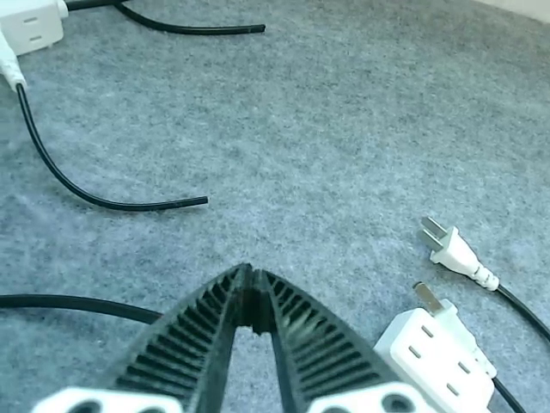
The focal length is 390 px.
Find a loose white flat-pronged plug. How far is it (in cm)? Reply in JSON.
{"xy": [454, 250], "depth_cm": 21.7}
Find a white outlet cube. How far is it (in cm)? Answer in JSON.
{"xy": [435, 357], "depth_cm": 17.6}
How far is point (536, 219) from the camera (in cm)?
26.6
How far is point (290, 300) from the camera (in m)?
0.108
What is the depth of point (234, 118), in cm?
24.5
